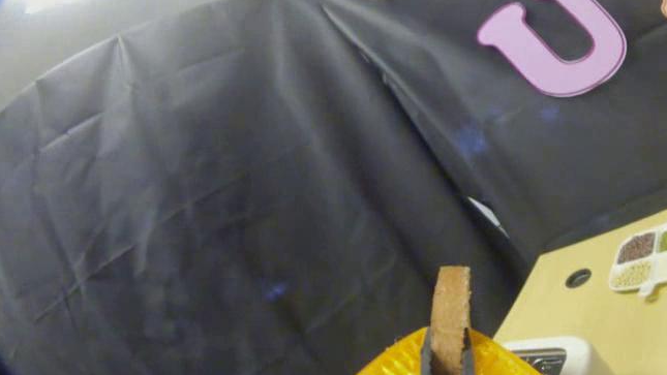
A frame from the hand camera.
**Question:** Checking: how far is the spot at pixel x=255, y=333 from my camera right now? Reply in plain English.
**Answer:** The spot at pixel x=255, y=333 sits about 66.4 cm away.

**Question:** Checking: how far is the white toaster at x=578, y=368 from my camera right now? Reply in plain English.
**Answer:** The white toaster at x=578, y=368 sits about 15.1 cm away.

**Question:** Checking: how far is the spot at pixel x=244, y=61 from my camera right now? Reply in plain English.
**Answer:** The spot at pixel x=244, y=61 sits about 94.2 cm away.

**Question:** Checking: how far is the spot at pixel x=589, y=50 from my camera right now? Reply in plain English.
**Answer:** The spot at pixel x=589, y=50 sits about 54.0 cm away.

**Question:** Checking: how far is the spot at pixel x=402, y=350 from my camera right now? Reply in plain English.
**Answer:** The spot at pixel x=402, y=350 sits about 11.7 cm away.

**Question:** Checking: how far is the spot at pixel x=648, y=354 from my camera right now? Reply in plain English.
**Answer:** The spot at pixel x=648, y=354 sits about 22.2 cm away.

